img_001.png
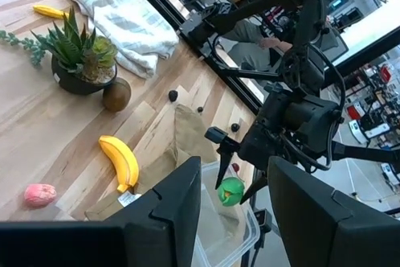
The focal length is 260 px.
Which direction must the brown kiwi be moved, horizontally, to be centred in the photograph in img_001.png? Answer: right
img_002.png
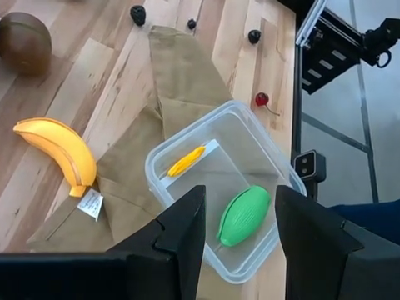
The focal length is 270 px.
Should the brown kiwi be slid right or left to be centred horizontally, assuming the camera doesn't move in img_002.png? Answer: right
